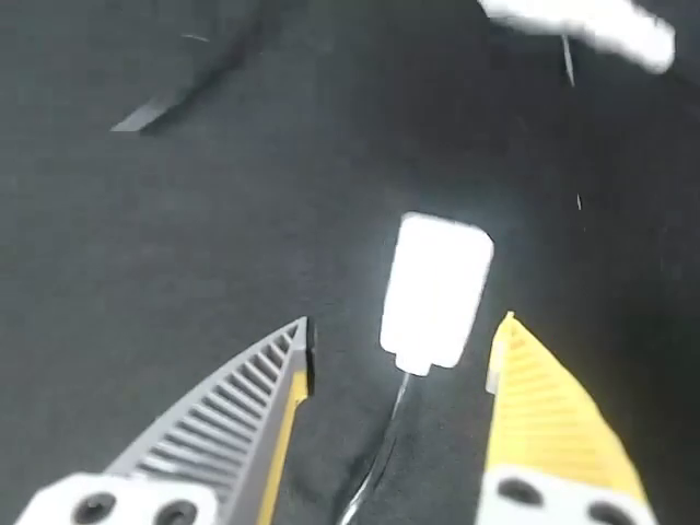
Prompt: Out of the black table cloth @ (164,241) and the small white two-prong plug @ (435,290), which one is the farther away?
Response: the black table cloth

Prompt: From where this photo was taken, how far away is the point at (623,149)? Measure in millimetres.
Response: 175 millimetres

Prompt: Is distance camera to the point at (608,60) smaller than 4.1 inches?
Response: no

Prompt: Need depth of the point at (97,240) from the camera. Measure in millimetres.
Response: 205 millimetres

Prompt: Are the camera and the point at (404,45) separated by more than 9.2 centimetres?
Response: yes

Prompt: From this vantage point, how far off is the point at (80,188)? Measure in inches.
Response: 8.0 inches

